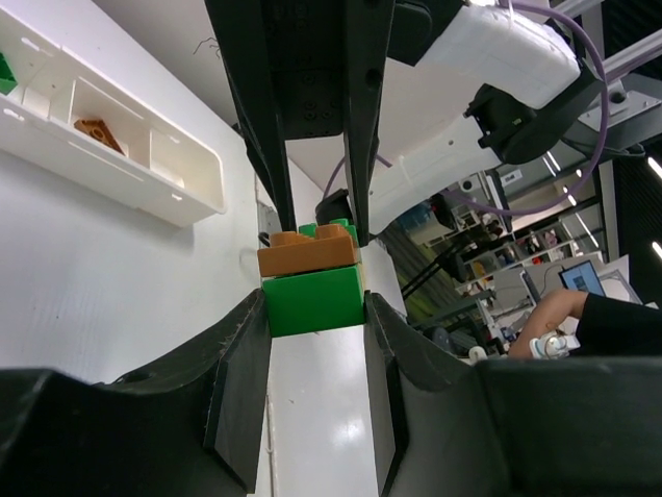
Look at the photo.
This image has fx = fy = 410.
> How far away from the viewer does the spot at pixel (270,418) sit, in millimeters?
Approx. 477mm.
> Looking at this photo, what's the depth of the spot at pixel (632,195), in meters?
Approx. 4.102m.
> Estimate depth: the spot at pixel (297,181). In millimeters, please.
Approx. 852mm.
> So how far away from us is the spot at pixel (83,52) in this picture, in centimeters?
Approx. 48.6cm.
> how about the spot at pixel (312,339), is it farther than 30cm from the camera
Yes.
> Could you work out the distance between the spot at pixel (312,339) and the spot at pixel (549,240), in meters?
Approx. 5.059m.
